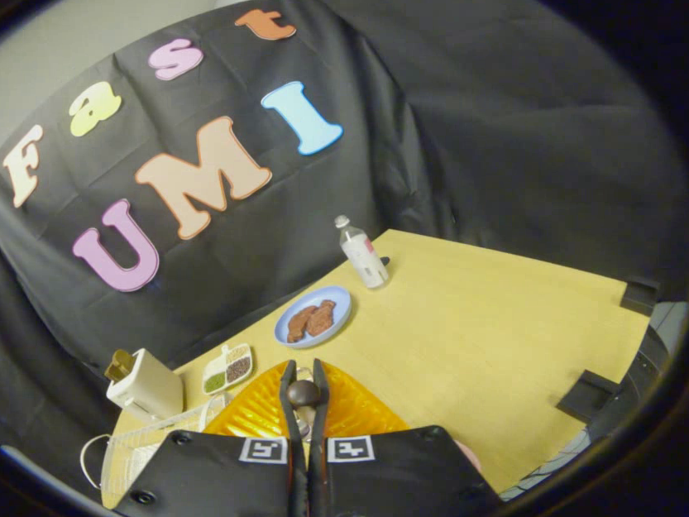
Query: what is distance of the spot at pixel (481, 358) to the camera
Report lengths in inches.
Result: approx. 13 inches
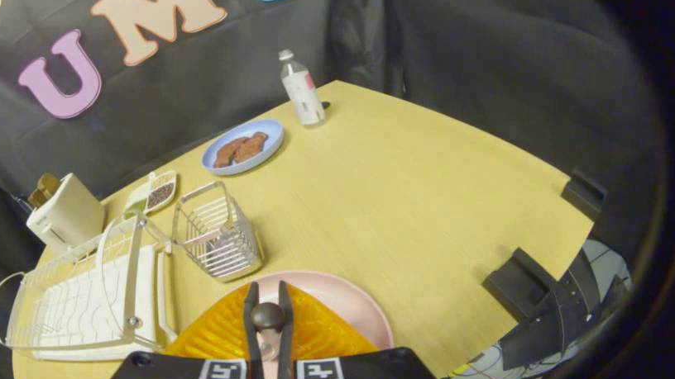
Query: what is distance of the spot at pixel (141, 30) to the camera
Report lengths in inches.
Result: approx. 21 inches
